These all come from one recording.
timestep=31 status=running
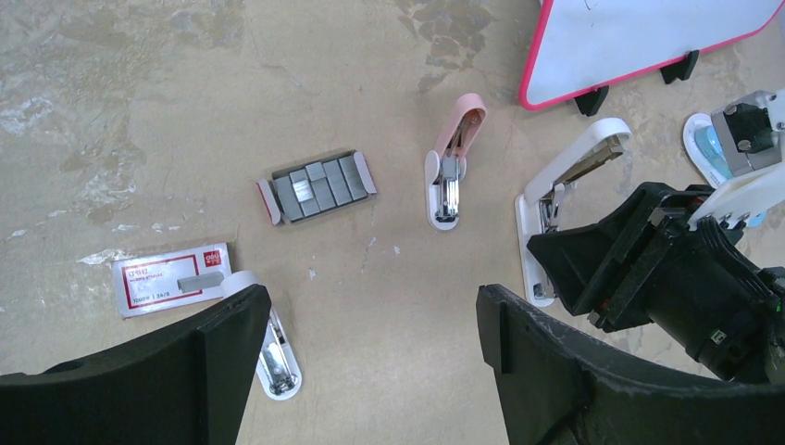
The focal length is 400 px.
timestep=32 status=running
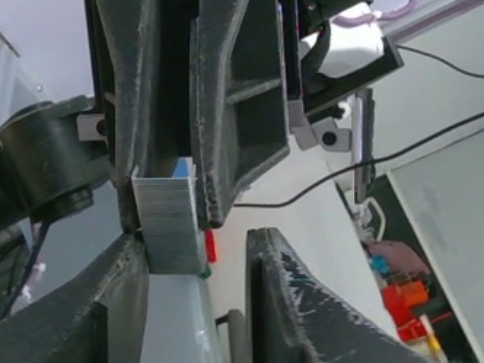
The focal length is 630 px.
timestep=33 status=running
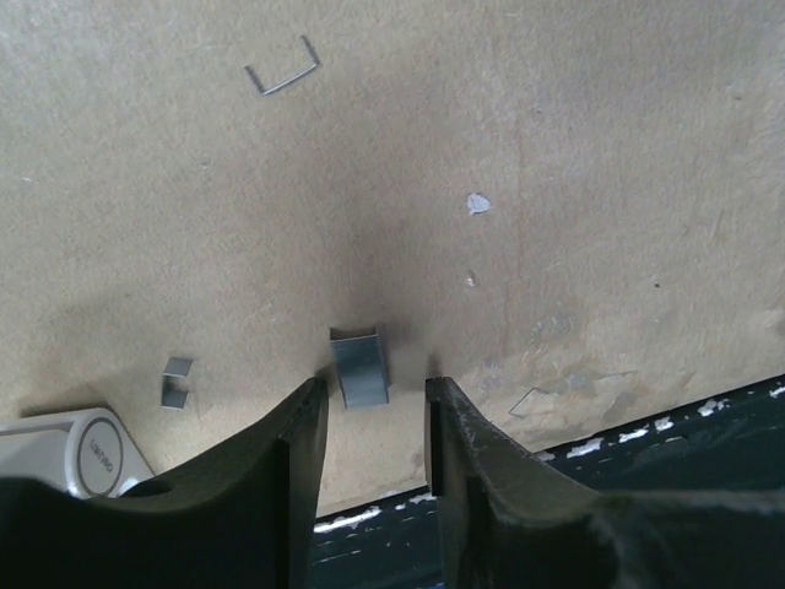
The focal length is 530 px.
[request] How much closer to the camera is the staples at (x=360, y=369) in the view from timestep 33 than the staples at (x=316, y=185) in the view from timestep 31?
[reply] 157 mm
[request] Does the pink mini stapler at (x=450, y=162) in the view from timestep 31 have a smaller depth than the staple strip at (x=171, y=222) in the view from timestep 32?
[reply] No
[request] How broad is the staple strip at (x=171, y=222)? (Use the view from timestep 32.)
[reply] Roughly 13 mm
